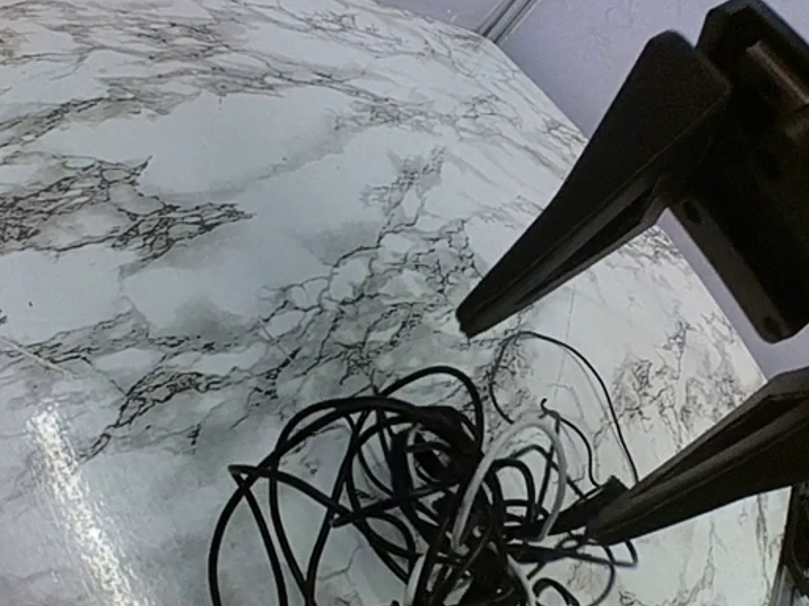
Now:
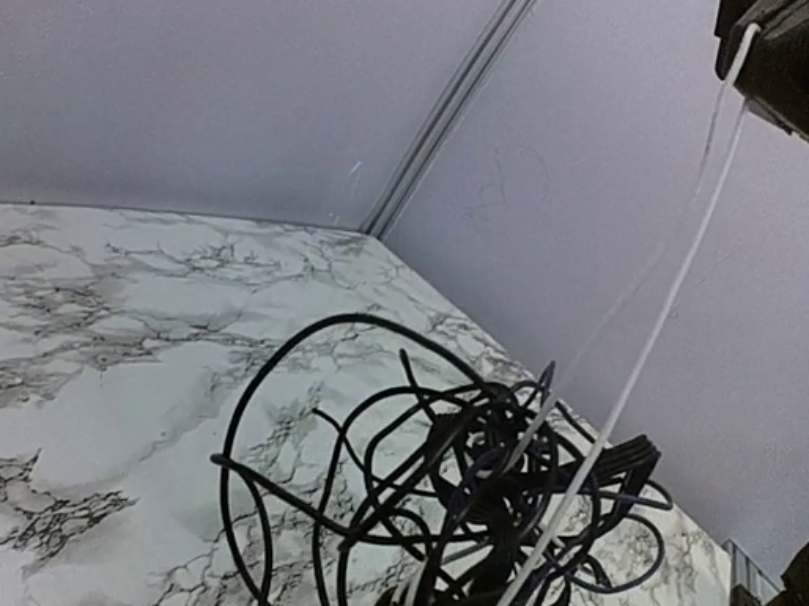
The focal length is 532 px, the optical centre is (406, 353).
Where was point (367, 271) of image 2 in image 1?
[485, 66]
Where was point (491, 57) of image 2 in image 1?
out of view
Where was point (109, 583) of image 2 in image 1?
[217, 290]
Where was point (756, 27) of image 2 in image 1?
moved
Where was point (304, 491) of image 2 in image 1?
[425, 240]
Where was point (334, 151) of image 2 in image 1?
out of view
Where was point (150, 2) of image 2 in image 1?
out of view
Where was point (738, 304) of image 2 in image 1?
out of view
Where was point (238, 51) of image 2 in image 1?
out of view
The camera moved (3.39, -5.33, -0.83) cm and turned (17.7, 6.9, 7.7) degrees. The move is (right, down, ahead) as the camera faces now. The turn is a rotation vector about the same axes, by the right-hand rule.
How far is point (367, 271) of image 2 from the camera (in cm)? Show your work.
In image 1: (485, 66)
Lens distortion: too large to triangulate
Depth ≈ 63.5 cm
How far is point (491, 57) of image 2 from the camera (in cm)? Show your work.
In image 1: out of view, so can't triangulate
Depth ≈ 72.0 cm
